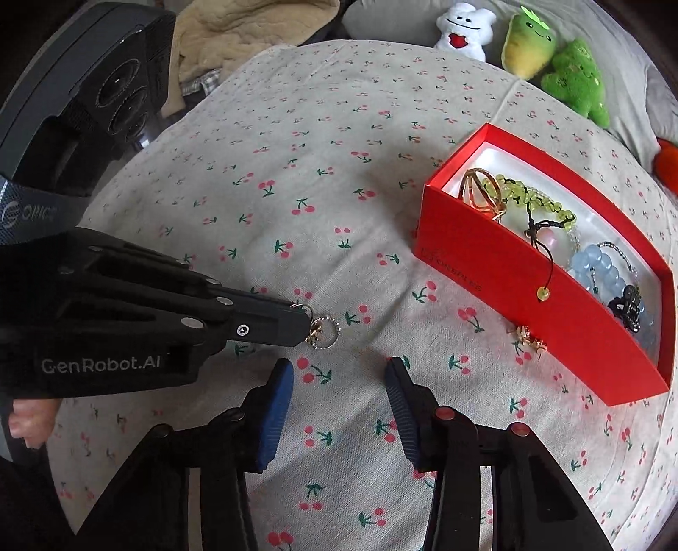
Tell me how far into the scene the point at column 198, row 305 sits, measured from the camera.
8 cm
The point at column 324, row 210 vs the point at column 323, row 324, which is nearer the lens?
The point at column 323, row 324
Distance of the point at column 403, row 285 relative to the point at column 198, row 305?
10 cm
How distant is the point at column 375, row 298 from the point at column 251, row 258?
8 cm
